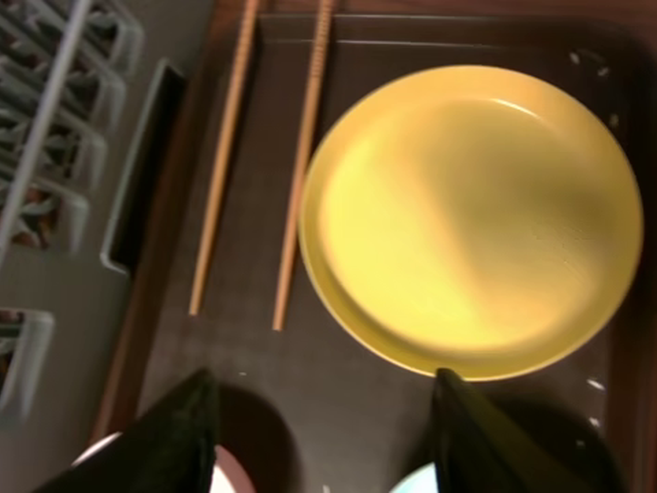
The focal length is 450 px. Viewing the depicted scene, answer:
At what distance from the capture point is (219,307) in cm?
29.0

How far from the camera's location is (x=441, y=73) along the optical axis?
0.900 feet

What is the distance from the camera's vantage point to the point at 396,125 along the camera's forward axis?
11.15 inches

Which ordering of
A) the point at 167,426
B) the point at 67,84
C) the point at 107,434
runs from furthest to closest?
the point at 107,434, the point at 67,84, the point at 167,426

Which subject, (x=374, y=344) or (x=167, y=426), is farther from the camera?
(x=374, y=344)

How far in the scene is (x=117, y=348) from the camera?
0.953ft

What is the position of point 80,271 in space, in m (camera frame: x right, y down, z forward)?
(-0.150, 0.015, 0.264)

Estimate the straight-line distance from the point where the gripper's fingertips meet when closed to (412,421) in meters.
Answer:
0.18

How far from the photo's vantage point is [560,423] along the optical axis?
9.36 inches

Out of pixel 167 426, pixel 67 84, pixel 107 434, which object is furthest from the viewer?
pixel 107 434

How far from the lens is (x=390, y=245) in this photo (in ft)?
0.90

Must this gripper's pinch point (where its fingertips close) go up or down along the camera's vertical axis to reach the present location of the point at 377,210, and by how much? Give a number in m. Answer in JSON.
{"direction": "up", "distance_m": 0.057}

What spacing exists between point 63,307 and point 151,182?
101 millimetres

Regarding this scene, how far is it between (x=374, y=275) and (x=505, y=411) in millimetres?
104

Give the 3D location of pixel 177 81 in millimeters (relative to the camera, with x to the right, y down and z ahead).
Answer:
(-111, -121, 321)

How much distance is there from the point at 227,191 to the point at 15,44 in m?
0.24

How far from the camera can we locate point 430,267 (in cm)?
26.7

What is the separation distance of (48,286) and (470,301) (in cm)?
24.0

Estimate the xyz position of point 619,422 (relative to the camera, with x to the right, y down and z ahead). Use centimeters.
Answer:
(15.1, 9.1, 23.2)

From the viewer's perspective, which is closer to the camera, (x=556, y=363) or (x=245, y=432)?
(x=556, y=363)

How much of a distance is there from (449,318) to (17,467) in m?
0.26

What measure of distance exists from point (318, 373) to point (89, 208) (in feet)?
0.56

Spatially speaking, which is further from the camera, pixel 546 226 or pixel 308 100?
pixel 308 100

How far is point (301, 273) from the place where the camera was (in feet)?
0.93

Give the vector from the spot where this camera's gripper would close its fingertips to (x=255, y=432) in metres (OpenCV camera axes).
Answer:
(-0.042, 0.078, 0.174)

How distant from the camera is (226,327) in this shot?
286 millimetres

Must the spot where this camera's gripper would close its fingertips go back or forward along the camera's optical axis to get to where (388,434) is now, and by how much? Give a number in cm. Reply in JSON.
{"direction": "forward", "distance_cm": 15.9}
